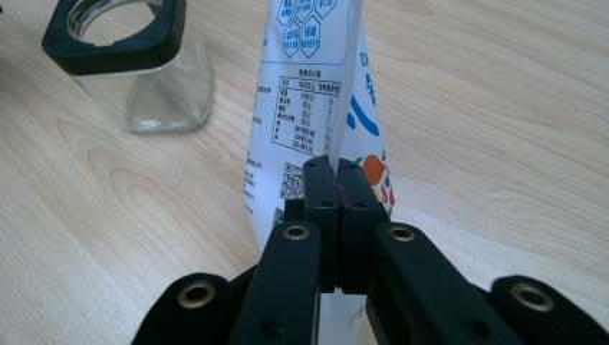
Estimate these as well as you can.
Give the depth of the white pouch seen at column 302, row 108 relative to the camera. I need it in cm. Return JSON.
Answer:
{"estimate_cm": 12.1}
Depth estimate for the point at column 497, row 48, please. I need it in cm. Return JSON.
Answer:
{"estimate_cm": 26.6}
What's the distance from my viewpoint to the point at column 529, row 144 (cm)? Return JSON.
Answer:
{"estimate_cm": 22.2}
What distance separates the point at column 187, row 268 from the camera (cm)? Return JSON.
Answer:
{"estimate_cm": 19.3}
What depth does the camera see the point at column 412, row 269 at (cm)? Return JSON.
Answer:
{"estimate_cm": 6.0}
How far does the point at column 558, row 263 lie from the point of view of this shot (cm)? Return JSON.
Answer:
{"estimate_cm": 18.4}
